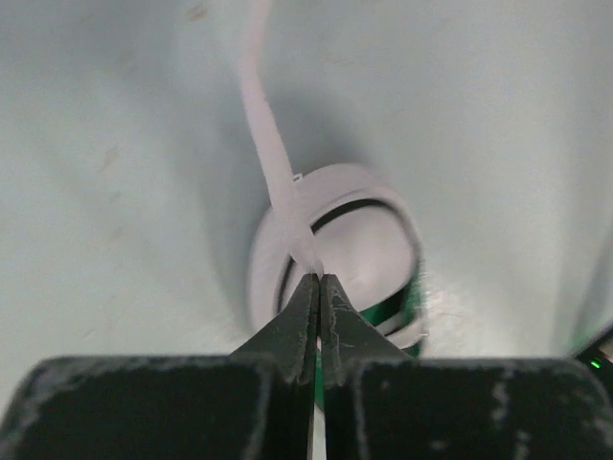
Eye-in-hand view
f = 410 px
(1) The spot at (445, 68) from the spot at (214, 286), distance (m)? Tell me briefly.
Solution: The real-world distance between the spot at (445, 68) and the spot at (214, 286) is approximately 0.154 metres.
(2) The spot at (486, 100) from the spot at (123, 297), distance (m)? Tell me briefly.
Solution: The real-world distance between the spot at (486, 100) and the spot at (123, 297) is approximately 0.208 metres.
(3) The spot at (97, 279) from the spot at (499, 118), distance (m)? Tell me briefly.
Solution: The real-world distance between the spot at (97, 279) and the spot at (499, 118) is approximately 0.224 metres.
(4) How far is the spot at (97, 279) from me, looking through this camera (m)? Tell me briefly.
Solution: The depth of the spot at (97, 279) is 0.166 metres.
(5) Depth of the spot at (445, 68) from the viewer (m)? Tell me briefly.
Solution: In camera coordinates, the spot at (445, 68) has a depth of 0.200 metres.
